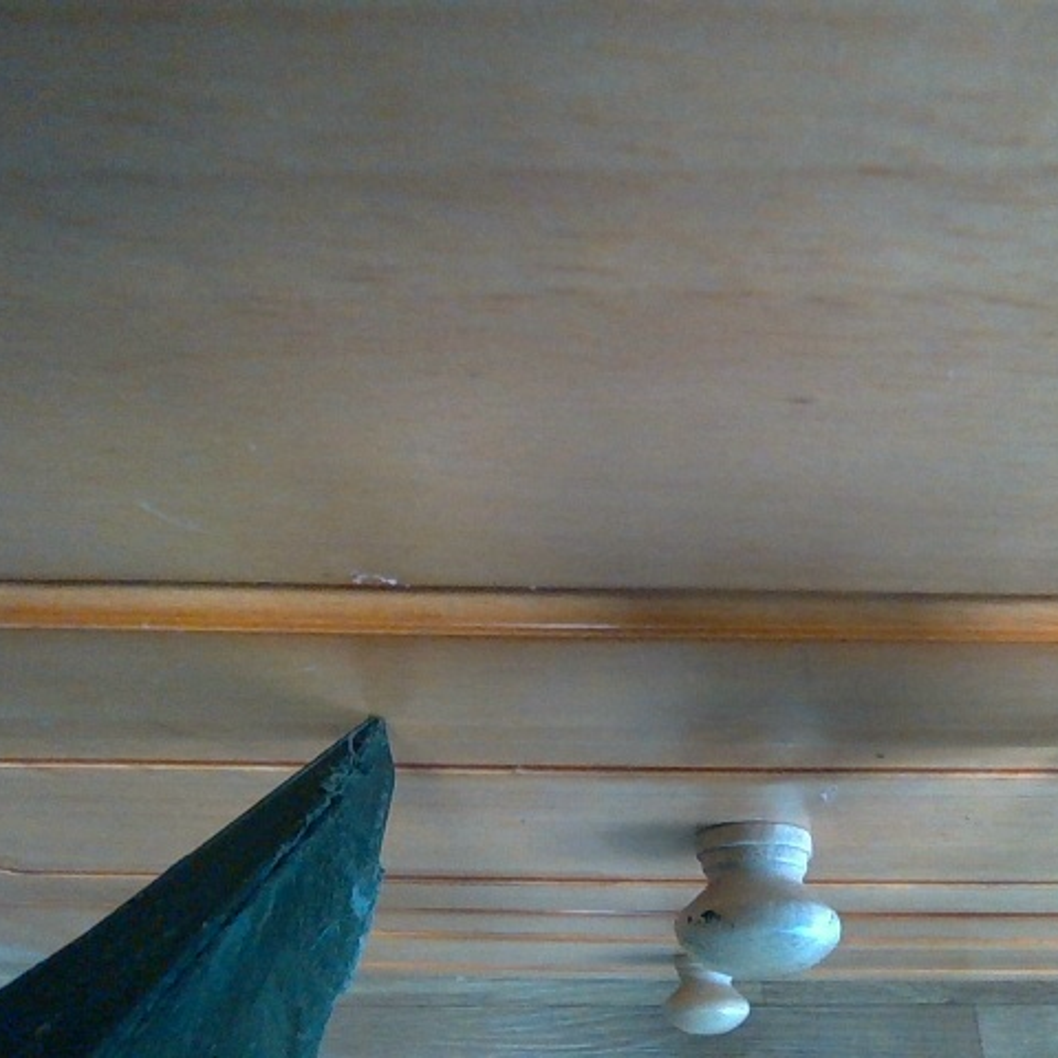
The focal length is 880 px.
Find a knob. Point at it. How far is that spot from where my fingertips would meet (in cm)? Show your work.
Where the fingertips would meet: at (731, 737), depth ~ 10.0 cm
Knob: at (757, 911), depth ~ 12.8 cm
Ahead = object depth - fingertip depth = 12.8 - 10.0 = 2.8 cm
Right of the fingertips ~ 0.6 cm
Down from the fingertips ~ 3.2 cm
Straight-line distance = sqrt(ahead**2 + right**2 + down**2) = sqrt(2.8**2 + 0.6**2 + 3.2**2) = 4.3 cm
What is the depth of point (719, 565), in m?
0.073
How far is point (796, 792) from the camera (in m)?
0.123
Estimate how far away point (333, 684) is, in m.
0.092
